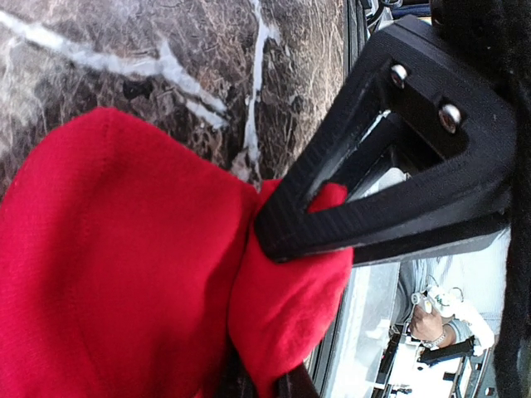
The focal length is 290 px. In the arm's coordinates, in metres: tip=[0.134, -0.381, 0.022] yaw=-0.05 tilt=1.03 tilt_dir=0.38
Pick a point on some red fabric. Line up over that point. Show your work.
Red fabric: at (126, 234)
Where the gripper would land: (243, 341)
Error right in the image ≈ -0.042 m
Error up in the image ≈ 0.047 m
Image right, in the arm's axes = (cos(yaw), sin(yaw)) = (cos(-0.05), sin(-0.05)) = (0.999, -0.050)
Image up, in the arm's axes = (-sin(yaw), cos(yaw)) = (0.050, 0.999)
Move = error right * image right + error up * image up = -0.042 * (0.999, -0.050) + 0.047 * (0.050, 0.999) = (-0.040, 0.049) m
Target = tip + move = (0.134, -0.381) + (-0.040, 0.049) = (0.094, -0.332) m
Length of the move = sqrt((-0.040)^2 + 0.049^2) = 0.063 m
Lined up before the move (within 0.02 m)? 0.063 >= 0.02, so no
